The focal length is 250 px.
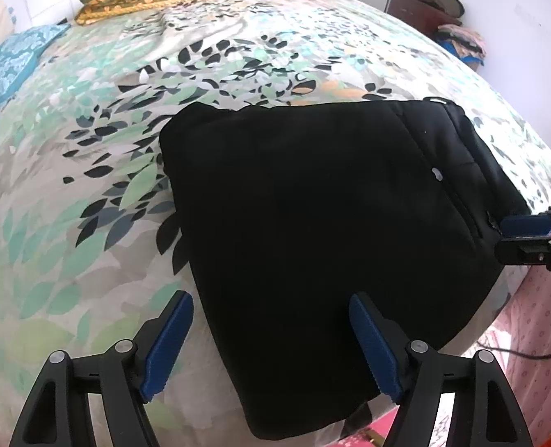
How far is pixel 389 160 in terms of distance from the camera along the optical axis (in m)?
0.17

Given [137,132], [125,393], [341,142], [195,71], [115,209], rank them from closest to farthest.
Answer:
1. [125,393]
2. [341,142]
3. [115,209]
4. [137,132]
5. [195,71]

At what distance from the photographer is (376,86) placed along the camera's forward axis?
345 mm

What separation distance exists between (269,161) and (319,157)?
0.04 metres

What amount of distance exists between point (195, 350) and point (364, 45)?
0.63 m

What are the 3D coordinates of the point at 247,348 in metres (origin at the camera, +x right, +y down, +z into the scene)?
(-0.013, 0.060, 0.110)

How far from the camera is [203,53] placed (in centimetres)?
37.3

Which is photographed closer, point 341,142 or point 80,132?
point 341,142

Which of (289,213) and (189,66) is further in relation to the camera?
(189,66)

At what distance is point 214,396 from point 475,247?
0.20 m

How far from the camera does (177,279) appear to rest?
17.0 cm

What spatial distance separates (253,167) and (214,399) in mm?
154

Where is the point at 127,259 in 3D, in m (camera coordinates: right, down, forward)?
(-0.117, 0.028, 0.174)

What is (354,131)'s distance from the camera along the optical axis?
183 mm

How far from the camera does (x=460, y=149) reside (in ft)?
0.60

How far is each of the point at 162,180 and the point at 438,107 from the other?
29.0 centimetres

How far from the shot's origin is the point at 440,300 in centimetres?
12.2

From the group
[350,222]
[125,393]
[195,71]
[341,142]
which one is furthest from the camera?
[195,71]

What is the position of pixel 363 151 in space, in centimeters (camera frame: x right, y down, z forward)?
(6.5, -5.3, 17.3)

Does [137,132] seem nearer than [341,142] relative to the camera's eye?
No

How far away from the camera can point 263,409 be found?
9.7 cm

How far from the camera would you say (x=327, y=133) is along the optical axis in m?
0.18

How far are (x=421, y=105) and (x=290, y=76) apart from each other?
0.678 ft
